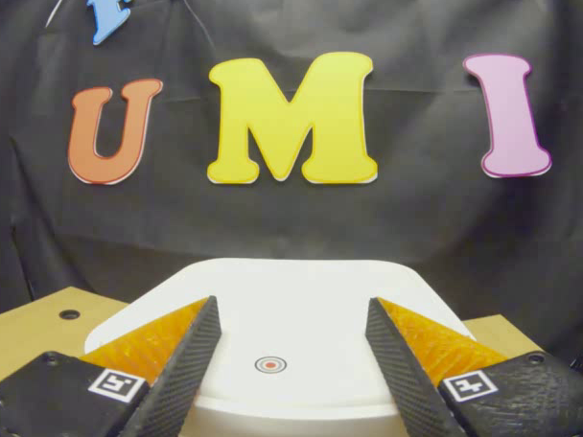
Q1. Distance of the spot at [553, 163] from the lens (centimeters)?
A1. 46.6

Q2. Which has the lower depth value, the spot at [95, 206] or the spot at [247, 11]?
A2. spot at [247, 11]

Q3. Say the depth of the spot at [542, 183]. Answer in centimeters.
A3. 48.4

Q4. Depth to the spot at [233, 165], please. Answer in centimeters.
A4. 63.5

Q5. Quick one: depth of the spot at [528, 75] (centimeters)?
A5. 43.9

Q6. What's the camera's distance to the spot at [168, 195] (centimeters)?
A6. 66.9

Q7. Estimate the real-world distance between the spot at [542, 183] and the spot at [553, 163]. Answer in centimeters.
A7. 6.1

